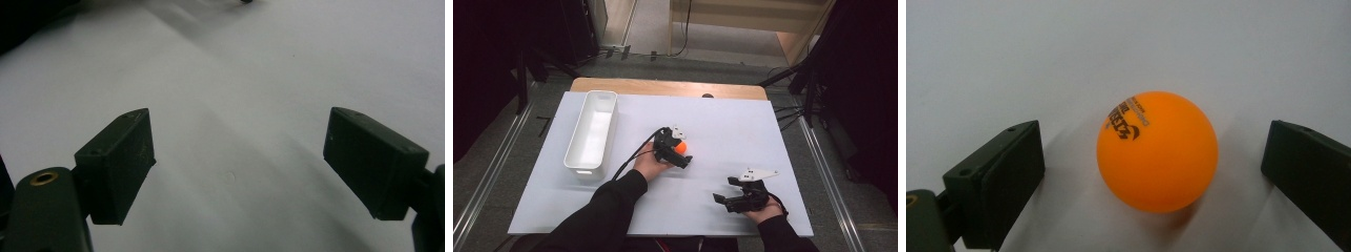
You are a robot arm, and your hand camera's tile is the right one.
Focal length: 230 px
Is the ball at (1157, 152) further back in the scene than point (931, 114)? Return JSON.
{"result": false}

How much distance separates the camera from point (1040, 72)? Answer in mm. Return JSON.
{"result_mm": 121}

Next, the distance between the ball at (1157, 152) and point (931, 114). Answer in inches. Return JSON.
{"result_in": 4.6}

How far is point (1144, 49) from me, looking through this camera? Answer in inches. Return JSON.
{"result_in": 4.9}

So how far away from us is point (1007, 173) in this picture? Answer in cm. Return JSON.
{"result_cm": 6.6}

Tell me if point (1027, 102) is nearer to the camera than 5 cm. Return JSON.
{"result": false}

